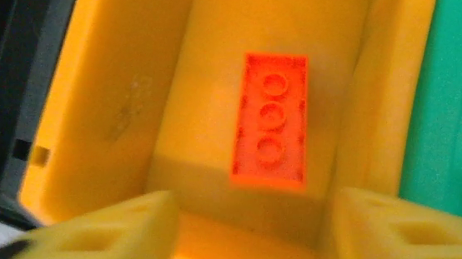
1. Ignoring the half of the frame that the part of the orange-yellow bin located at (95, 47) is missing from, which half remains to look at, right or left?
Left
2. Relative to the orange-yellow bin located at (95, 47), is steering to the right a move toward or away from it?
Away from
